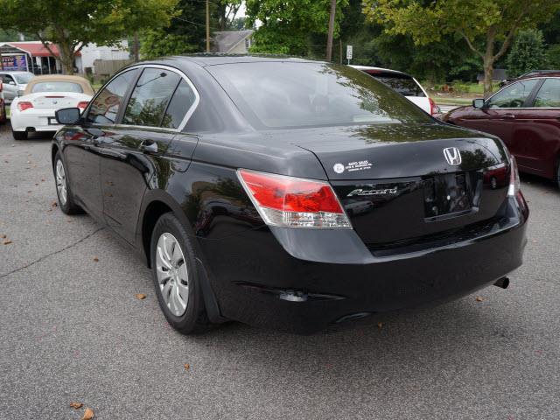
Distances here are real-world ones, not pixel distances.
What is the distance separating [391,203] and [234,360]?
4.22 ft

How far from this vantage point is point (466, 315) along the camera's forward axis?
3.60 metres

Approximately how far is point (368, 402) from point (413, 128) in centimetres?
149

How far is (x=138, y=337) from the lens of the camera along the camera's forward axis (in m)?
3.31

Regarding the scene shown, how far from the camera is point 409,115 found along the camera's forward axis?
346 centimetres

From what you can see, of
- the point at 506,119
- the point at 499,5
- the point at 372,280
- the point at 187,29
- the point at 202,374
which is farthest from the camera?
the point at 187,29

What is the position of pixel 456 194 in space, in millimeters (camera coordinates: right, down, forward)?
(886, -77, 2715)

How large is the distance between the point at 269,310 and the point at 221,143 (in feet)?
2.96

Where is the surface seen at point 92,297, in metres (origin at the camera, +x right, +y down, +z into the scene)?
(-1.36, 0.64, 3.91)

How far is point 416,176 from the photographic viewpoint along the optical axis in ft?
8.38

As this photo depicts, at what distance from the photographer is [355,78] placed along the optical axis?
12.6 ft

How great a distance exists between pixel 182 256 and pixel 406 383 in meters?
1.42

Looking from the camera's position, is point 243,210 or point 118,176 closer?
point 243,210

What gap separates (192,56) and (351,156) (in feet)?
5.75

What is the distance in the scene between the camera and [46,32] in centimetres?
2553

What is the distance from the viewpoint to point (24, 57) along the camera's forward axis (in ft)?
184

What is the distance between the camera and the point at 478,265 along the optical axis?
2.76 m

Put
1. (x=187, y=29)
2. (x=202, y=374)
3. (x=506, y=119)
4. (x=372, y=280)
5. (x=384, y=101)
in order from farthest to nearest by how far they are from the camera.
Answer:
(x=187, y=29), (x=506, y=119), (x=384, y=101), (x=202, y=374), (x=372, y=280)

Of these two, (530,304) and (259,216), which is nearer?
(259,216)

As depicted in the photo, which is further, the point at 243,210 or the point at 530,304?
the point at 530,304

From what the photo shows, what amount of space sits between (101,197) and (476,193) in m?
2.93

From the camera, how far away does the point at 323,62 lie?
3.99 m

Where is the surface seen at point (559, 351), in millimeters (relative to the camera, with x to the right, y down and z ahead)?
(1608, 813, 3105)
